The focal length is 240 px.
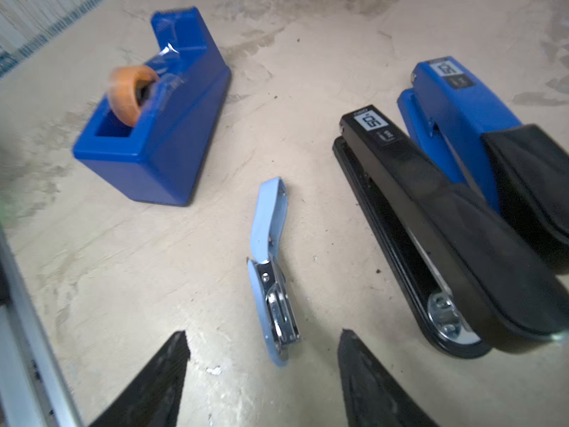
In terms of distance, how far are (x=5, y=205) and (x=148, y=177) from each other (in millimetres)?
212

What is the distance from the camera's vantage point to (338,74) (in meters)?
0.23

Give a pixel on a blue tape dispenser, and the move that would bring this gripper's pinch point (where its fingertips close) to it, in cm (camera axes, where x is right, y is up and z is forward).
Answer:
(162, 148), offset (-7.4, 9.1, 6.3)

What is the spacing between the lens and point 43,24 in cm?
37.9

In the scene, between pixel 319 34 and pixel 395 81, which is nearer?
pixel 395 81

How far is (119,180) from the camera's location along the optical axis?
0.17m

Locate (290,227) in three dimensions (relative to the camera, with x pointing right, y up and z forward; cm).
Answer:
(0.4, -1.0, 18.1)

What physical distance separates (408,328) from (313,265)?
0.209 feet

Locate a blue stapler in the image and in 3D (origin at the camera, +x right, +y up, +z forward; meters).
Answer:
[457,107], at (0.101, 0.059, 0.151)

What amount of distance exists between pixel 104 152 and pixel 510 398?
261 millimetres

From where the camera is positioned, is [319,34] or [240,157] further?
[319,34]

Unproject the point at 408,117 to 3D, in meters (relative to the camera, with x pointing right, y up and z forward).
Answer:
(0.096, 0.071, 0.198)

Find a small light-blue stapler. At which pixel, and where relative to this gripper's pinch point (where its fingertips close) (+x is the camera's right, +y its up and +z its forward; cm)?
(269, 228), offset (-0.1, 4.0, 6.4)

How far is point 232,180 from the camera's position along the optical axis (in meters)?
0.20

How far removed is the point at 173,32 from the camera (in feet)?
0.64

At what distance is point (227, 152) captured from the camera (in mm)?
215

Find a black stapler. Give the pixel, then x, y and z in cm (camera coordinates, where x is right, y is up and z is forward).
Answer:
(443, 214), at (7.1, 0.0, 11.5)

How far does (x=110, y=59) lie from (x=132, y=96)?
0.759 feet

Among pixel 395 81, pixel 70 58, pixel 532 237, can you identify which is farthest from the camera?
pixel 70 58

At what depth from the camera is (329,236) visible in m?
0.17

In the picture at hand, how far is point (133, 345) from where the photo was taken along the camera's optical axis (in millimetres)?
161
